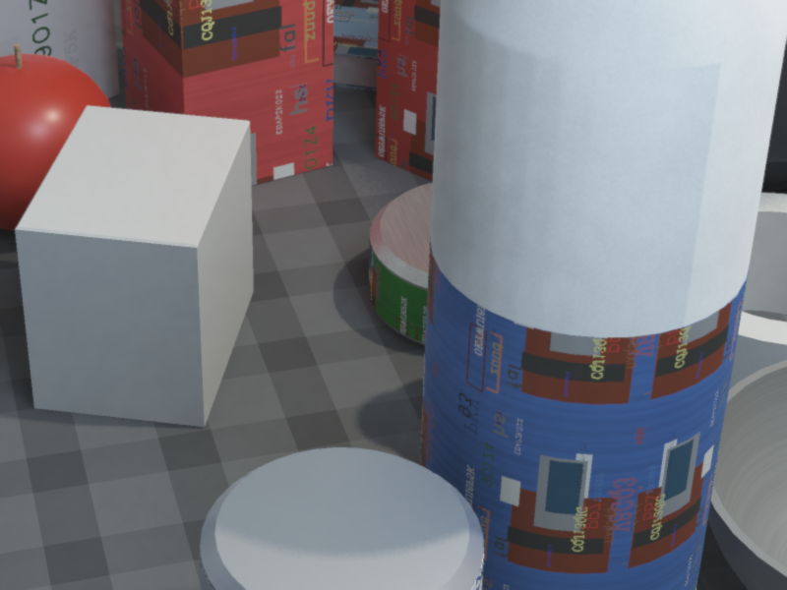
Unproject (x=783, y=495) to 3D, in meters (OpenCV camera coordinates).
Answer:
(0.136, 0.070, 0.642)

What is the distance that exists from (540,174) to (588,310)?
0.133ft

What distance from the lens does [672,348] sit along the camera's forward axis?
481 mm

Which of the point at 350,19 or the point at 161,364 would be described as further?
the point at 350,19

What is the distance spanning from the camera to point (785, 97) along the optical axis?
0.884 metres

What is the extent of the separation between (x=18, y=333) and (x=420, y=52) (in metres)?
0.213

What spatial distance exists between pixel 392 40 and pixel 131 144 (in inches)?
6.35

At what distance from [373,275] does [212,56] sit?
124 mm

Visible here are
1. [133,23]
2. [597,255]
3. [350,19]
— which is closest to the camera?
[597,255]

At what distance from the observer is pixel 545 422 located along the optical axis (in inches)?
19.38

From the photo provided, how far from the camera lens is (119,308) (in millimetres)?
658

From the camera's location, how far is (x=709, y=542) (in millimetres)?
640

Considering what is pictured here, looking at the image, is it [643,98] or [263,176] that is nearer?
[643,98]

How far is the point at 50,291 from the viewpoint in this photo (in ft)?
2.159

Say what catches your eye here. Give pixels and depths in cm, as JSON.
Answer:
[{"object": "box", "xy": [138, 265], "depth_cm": 64.6}]

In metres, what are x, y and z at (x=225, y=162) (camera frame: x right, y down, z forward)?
(-0.062, -0.049, 0.684)

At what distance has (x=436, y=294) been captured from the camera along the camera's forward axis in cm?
50.5

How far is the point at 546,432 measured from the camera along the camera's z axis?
1.621 feet
